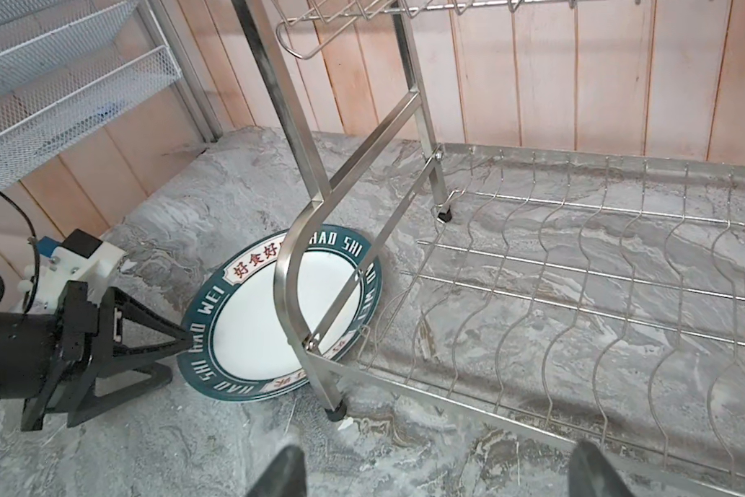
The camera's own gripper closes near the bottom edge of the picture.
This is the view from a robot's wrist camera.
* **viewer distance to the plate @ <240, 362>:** 17.9 in
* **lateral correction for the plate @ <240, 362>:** Left
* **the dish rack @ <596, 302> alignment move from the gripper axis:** Right 5.3 in, then down 7.2 in
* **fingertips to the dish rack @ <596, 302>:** 14.3 in
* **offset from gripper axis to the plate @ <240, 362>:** Left 7.5 in, then down 9.7 in
